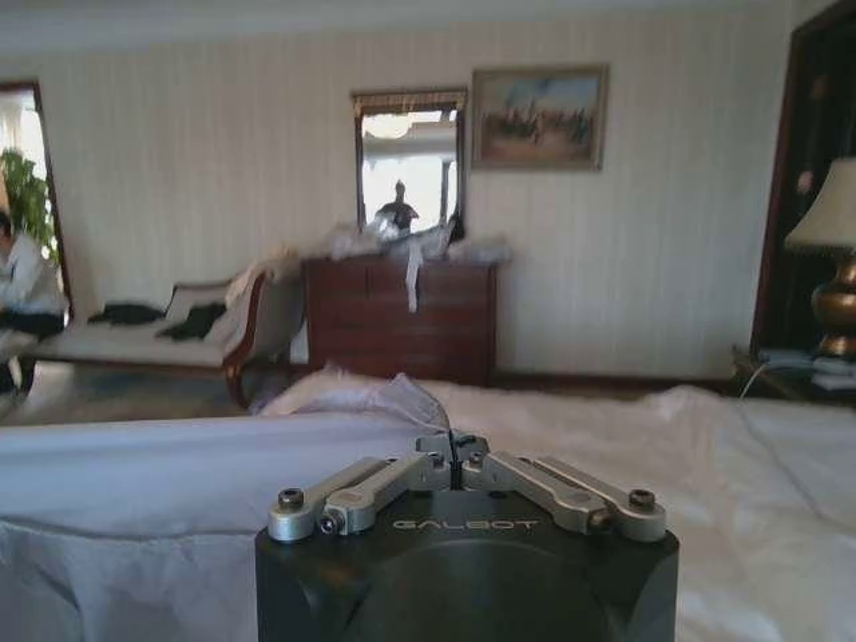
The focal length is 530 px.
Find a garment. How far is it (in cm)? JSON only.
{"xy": [28, 277], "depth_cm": 315.5}
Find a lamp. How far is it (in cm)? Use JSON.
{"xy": [824, 230], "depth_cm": 186.9}
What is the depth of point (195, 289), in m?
3.795
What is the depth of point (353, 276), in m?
3.137
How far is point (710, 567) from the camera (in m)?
0.804
